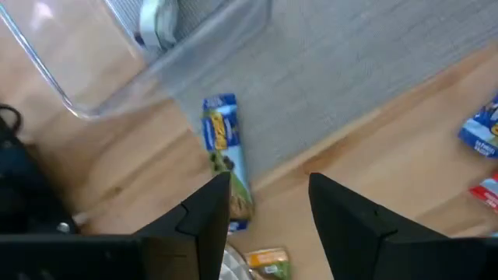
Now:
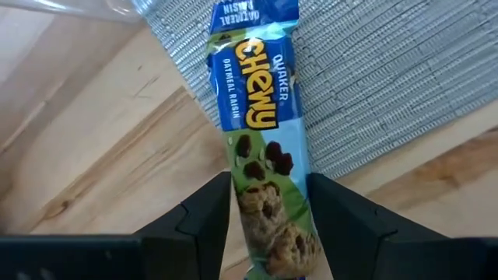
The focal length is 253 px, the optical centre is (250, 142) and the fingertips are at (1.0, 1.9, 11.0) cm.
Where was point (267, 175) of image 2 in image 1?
[223, 170]
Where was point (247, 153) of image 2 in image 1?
[215, 160]
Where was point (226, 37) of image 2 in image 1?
[207, 112]
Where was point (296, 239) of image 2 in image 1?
[238, 201]
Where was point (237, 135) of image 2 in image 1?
[211, 153]
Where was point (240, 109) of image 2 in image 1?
[212, 141]
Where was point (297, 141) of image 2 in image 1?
[239, 155]
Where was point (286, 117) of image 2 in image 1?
[232, 144]
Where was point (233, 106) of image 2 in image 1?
[210, 140]
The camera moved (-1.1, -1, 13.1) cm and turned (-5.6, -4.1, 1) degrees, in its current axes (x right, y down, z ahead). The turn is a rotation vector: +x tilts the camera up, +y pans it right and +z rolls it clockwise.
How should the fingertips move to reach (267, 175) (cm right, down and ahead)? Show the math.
Same point in image 1: (223, 170)
Lens distortion: small, but the point shifts too little to triangulate reliably
Depth ~ 9.9 cm
Right of the camera = (x - centre x) * depth / focal length = (267 - 250) * 9.9 / 253 = 0.7 cm
Down from the camera = (y - centre y) * depth / focal length = (175 - 142) * 9.9 / 253 = 1.3 cm
Offset = (right, down, depth) - fingertips = (0.7, 1.3, 9.9) - (1.0, 1.9, 11.0) = (-0.3, -0.6, -1.1) cm
Would closing now pinch that exact spot? yes
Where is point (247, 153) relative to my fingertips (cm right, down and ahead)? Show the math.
Same point in image 1: (215, 160)
Lens distortion: small, but the point shifts too little to triangulate reliably
Depth ~ 9.9 cm
Right of the camera = (x - centre x) * depth / focal length = (247 - 250) * 9.9 / 253 = -0.1 cm
Down from the camera = (y - centre y) * depth / focal length = (153 - 142) * 9.9 / 253 = 0.4 cm
Offset = (right, down, depth) - fingertips = (-0.1, 0.4, 9.9) - (1.0, 1.9, 11.0) = (-1.1, -1.5, -1.1) cm
Would closing now pinch that exact spot? maybe
